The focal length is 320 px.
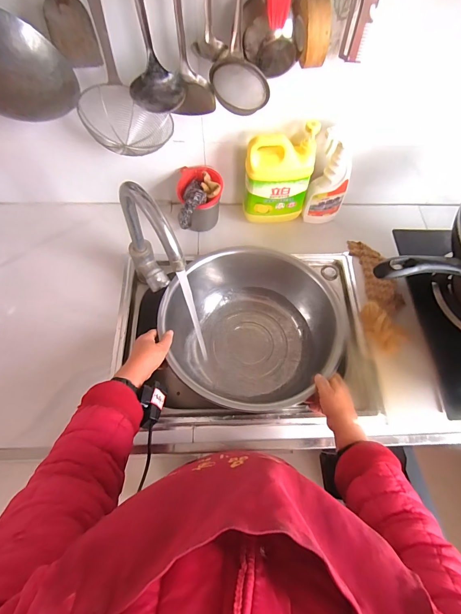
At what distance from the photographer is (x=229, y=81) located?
0.523 meters

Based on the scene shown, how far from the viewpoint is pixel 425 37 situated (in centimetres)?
60.0

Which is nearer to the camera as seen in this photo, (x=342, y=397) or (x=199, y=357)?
(x=342, y=397)

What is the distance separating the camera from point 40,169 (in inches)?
32.66

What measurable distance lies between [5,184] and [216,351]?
0.681 meters

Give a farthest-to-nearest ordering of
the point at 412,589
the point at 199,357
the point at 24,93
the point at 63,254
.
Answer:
the point at 63,254
the point at 199,357
the point at 24,93
the point at 412,589

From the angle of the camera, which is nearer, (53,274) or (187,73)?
(187,73)

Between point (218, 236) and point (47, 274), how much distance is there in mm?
441

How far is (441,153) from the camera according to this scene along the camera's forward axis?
2.325ft

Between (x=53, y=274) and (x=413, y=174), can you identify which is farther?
(x=53, y=274)

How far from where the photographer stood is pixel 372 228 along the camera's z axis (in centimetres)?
80.3

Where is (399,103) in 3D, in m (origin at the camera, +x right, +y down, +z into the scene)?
(0.360, -0.433, 0.672)

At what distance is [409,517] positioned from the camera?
14.22 inches

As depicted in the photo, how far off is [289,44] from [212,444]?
2.189ft

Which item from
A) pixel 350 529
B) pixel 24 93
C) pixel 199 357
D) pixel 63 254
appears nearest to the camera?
pixel 350 529

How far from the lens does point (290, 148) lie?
654 millimetres

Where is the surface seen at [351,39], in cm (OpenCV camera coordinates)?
(17.8, -39.5, 46.7)

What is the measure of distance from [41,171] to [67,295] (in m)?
0.320

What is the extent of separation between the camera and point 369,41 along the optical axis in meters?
0.624

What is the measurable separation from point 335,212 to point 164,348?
1.783 feet

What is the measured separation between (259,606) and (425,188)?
856 mm

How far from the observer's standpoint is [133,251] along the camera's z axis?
668mm

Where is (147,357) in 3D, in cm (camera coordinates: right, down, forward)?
(-14.0, 8.6, 55.7)
